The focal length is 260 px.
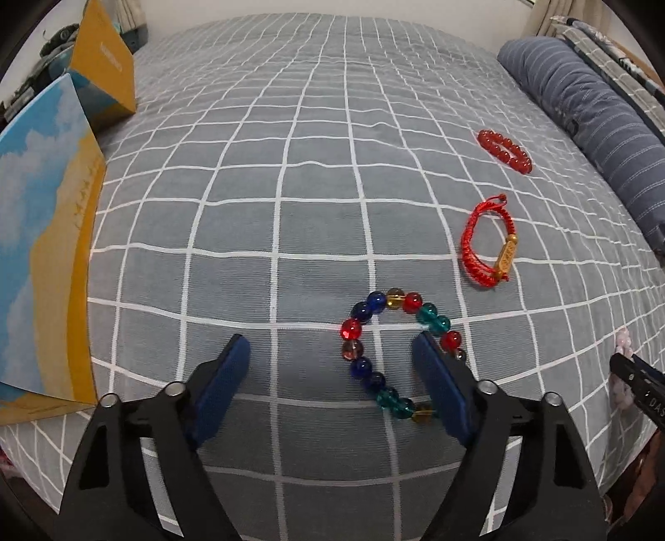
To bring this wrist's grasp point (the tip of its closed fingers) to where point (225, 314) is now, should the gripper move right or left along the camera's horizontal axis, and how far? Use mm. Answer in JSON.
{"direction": "left", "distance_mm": 50}

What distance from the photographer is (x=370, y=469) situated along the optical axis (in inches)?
3.27

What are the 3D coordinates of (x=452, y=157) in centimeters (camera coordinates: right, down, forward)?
(10.8, -10.2, 19.0)

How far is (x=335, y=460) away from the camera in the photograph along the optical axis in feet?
0.279

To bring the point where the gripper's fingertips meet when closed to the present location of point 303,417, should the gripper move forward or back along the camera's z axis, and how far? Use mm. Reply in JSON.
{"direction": "back", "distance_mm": 35}

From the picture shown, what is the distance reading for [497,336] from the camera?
0.116 metres

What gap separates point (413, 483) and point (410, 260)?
112 millimetres

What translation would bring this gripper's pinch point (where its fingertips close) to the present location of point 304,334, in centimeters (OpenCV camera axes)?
(-1.2, -0.7, -1.7)

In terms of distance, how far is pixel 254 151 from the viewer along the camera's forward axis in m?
0.172

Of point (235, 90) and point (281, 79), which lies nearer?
point (235, 90)

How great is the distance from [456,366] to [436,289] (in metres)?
0.053

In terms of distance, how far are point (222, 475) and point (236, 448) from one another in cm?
1.6

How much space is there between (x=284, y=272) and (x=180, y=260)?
0.060 m

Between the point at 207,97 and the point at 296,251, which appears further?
the point at 207,97

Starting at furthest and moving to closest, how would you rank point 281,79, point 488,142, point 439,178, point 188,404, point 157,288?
point 281,79
point 488,142
point 439,178
point 157,288
point 188,404

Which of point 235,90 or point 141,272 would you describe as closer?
point 141,272

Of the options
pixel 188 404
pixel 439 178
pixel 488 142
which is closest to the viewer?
pixel 188 404

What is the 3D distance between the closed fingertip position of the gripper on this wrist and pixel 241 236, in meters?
0.073

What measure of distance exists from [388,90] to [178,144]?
269 mm

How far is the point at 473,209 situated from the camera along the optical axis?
156mm

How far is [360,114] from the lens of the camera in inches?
8.59

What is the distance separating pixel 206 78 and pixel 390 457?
0.517m

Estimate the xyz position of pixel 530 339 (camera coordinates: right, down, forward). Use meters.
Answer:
(0.121, 0.040, 0.115)

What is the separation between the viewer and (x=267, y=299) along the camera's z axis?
0.119 m

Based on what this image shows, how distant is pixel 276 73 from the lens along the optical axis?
293 millimetres

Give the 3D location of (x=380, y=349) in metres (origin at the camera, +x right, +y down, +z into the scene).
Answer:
(0.023, 0.035, 0.114)

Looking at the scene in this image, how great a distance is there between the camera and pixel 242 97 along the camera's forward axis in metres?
0.233
